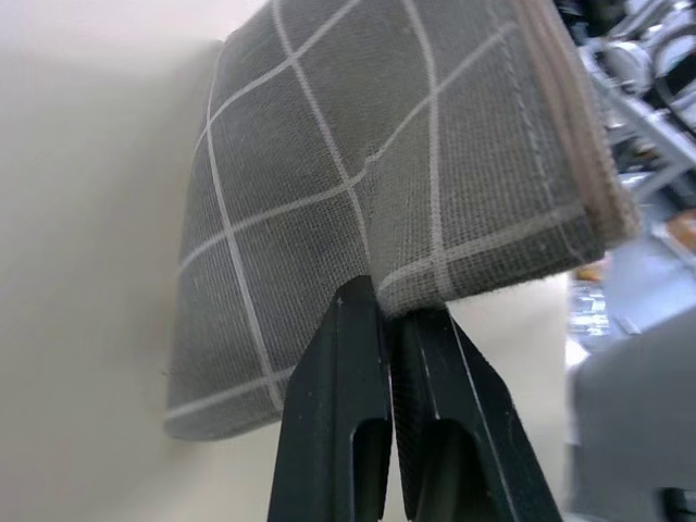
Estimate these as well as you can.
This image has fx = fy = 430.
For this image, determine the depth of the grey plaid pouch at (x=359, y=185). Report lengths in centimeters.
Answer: 11 centimeters
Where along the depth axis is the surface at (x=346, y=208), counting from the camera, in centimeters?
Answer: 11 centimeters
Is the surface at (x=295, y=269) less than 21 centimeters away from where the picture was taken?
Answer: Yep
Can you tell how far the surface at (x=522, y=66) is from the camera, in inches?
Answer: 3 inches
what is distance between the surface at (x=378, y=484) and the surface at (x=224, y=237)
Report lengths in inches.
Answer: 3 inches
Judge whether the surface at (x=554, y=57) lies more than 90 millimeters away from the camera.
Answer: Nope
